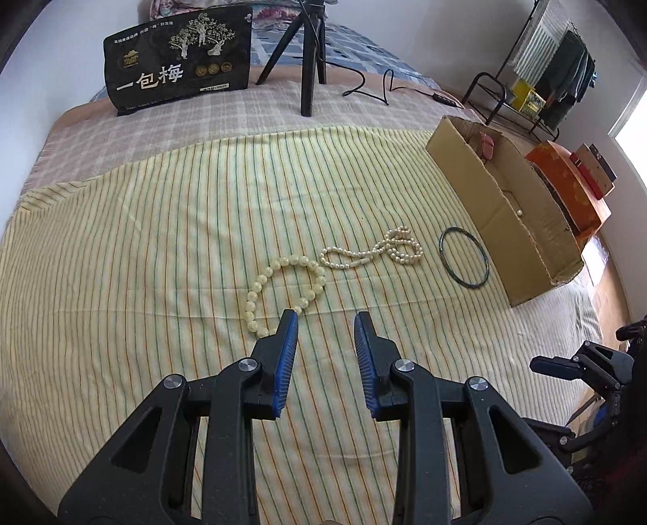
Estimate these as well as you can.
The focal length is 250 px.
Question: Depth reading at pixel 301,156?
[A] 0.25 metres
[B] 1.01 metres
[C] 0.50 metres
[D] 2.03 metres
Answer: [A] 0.25 metres

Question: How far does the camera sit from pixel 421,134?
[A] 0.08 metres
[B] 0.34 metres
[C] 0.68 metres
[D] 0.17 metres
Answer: [B] 0.34 metres

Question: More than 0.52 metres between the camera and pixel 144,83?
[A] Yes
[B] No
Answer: [B] No

